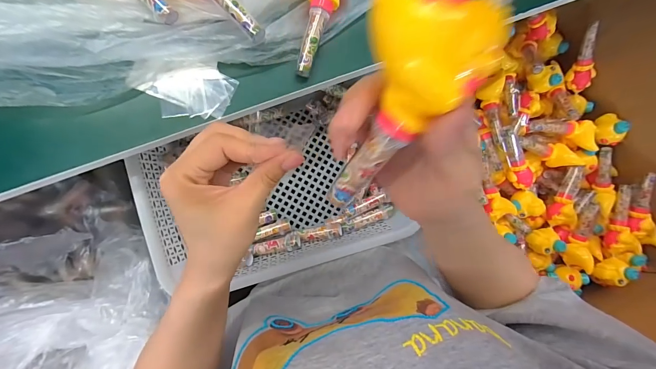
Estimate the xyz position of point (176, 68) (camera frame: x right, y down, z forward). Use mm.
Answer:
(-169, -129, 343)

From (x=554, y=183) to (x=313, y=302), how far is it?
60.0cm

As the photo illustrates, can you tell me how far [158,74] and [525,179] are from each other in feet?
2.145

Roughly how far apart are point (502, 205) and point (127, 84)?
25.65 inches

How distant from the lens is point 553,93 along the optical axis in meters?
0.662

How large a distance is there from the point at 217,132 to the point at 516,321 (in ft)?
0.988

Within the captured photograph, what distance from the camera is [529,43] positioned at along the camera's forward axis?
2.049 feet

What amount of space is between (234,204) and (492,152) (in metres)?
0.584

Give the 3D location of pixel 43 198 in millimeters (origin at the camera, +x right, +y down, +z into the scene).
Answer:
(-505, 24, 546)

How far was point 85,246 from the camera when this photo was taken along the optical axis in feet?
1.788

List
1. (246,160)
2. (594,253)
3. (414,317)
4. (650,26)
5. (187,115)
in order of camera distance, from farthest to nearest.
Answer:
(594,253) → (650,26) → (187,115) → (414,317) → (246,160)

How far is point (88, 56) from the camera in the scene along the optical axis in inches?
11.45

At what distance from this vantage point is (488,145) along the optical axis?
2.079 feet

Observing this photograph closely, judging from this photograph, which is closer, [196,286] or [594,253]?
[196,286]

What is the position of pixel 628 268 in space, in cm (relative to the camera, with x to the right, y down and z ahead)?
(61.9, 17.3, 63.4)

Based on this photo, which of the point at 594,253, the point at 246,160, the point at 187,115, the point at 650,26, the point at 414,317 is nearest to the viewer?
the point at 246,160

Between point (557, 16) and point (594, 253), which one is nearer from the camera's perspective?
point (557, 16)

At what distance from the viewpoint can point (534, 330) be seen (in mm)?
273

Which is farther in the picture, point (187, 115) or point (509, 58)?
point (509, 58)

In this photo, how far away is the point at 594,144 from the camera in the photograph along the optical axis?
0.624 metres

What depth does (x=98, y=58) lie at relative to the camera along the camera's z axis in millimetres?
296

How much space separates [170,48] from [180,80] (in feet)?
0.111

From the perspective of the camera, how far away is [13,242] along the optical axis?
1.507ft
